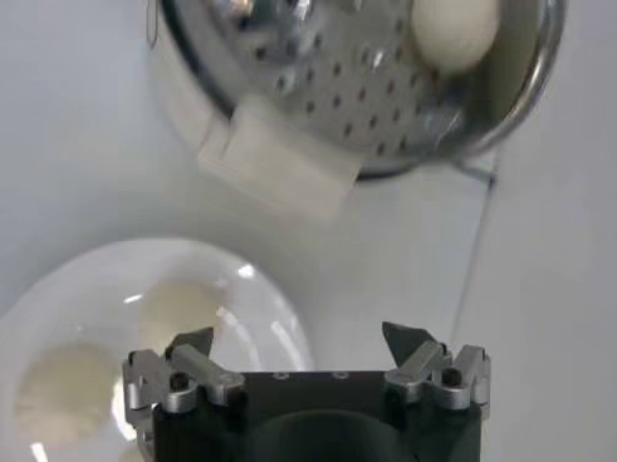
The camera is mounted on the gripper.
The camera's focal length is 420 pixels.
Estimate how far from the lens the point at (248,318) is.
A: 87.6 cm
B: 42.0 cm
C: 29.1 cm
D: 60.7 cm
B
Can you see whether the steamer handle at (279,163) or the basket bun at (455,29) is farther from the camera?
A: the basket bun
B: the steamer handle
A
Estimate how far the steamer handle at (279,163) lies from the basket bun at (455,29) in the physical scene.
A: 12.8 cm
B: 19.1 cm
B
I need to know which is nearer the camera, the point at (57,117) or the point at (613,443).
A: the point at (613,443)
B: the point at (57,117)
B
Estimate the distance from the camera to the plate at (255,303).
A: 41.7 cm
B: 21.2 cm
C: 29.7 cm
A
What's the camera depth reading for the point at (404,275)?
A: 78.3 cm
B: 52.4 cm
B
